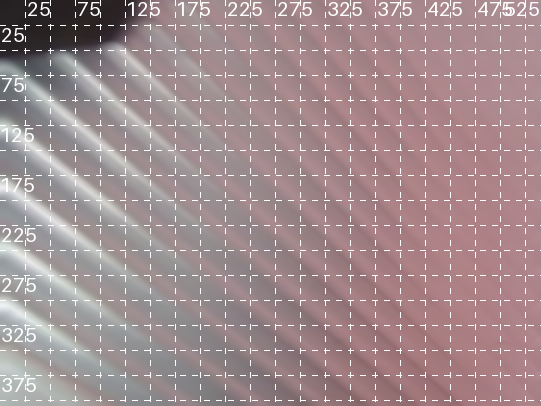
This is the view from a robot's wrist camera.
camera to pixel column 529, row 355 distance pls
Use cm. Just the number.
9.8
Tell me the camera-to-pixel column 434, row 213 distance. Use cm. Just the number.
9.0
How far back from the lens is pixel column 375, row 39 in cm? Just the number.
8.5
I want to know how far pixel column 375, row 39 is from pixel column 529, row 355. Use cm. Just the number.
6.8
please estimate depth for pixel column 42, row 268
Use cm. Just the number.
6.6
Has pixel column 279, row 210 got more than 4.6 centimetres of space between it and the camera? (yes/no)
yes
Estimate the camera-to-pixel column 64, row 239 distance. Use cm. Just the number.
6.7
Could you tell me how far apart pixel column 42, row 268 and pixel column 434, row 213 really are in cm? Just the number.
6.4
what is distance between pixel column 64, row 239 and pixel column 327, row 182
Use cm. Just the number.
3.9
